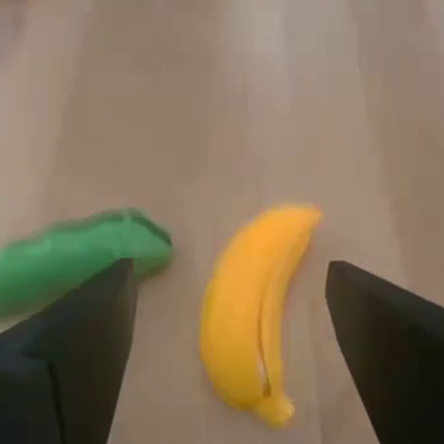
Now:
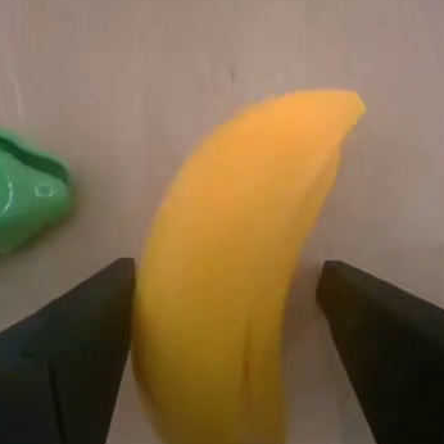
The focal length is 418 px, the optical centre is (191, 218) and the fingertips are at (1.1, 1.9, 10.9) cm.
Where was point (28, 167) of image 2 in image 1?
[153, 236]
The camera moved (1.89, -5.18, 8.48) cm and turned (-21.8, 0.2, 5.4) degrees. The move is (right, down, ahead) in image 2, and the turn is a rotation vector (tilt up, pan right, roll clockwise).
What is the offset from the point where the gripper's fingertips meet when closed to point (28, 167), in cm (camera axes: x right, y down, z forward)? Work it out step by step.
In image 1: (153, 236)
Lens distortion: small
Without the rotation = (153, 236) rotated by (21.8, -0.2, -5.4) degrees = (143, 75)
Shift in x = 143 − 28 = 115 px
Pixels from centre = 143 − 191 = -48 px
Depth = (focal length × move right − pixels from centre × move ahead) / shift = (418 × 1.89 − (-48) × 8.48) / 115 = (790.02 − (-407.04)) / 115 = 1197.06 / 115 = 10.4 cm
Right of the camera = (x − centre x) × depth / focal length = (28 − 191) × 10.4 / 418 = -4.1 cm
Down from the camera = (y − centre y) × depth / focal length = (167 − 218) × 10.4 / 418 = -1.3 cm
Offset = (right, down, depth) − fingertips = (-4.1, -1.3, 10.4) − (1.1, 1.9, 10.9) = (-5.2, -3.2, -0.5) cm
Would the fingertips close on that exact spot? no
